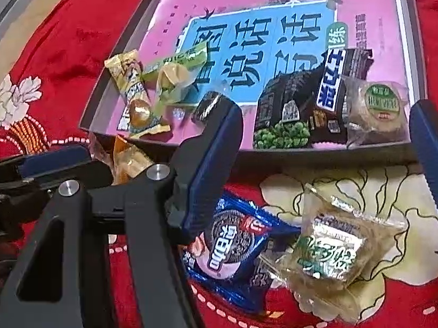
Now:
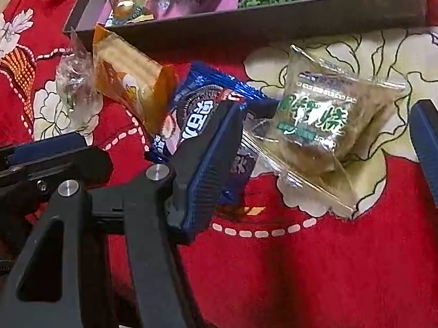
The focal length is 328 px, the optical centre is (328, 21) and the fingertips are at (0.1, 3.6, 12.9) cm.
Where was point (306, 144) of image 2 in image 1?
[321, 277]
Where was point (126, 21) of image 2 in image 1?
[143, 129]
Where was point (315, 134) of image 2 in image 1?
[329, 270]
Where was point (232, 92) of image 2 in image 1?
[254, 220]
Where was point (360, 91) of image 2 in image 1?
[366, 231]
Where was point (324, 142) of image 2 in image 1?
[336, 276]
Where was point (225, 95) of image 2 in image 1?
[248, 224]
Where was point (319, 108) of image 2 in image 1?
[332, 251]
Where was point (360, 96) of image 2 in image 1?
[366, 237]
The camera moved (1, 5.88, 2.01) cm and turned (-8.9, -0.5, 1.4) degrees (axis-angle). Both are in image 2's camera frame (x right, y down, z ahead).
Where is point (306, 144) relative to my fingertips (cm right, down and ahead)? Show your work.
In image 1: (321, 277)
Lens distortion: too large to triangulate
Depth: about 13.0 cm
Right of the camera: about -0.9 cm
Down from the camera: about 5.1 cm
From the fingertips = (right, down, depth) - fingertips = (-0.9, 5.1, 13.0) - (0.1, 3.6, 12.9) = (-1.0, 1.5, 0.1) cm
Between the fingers? maybe
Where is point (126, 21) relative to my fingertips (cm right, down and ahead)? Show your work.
In image 1: (143, 129)
Lens distortion: too large to triangulate
Depth: about 23.0 cm
Right of the camera: about -16.4 cm
Down from the camera: about 0.0 cm
From the fingertips = (right, down, depth) - fingertips = (-16.4, 0.0, 23.0) - (0.1, 3.6, 12.9) = (-16.5, -3.6, 10.1) cm
Between the fingers? no
